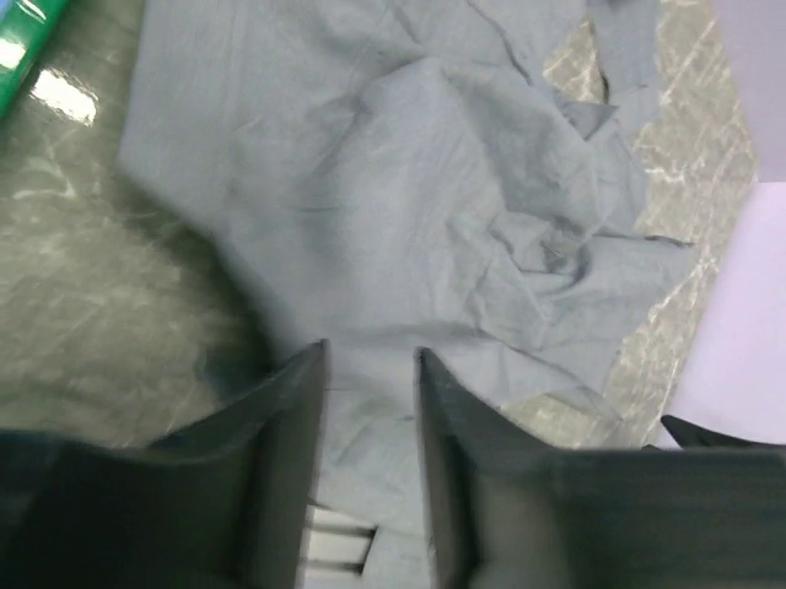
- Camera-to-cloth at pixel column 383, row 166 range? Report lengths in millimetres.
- About 346 millimeters
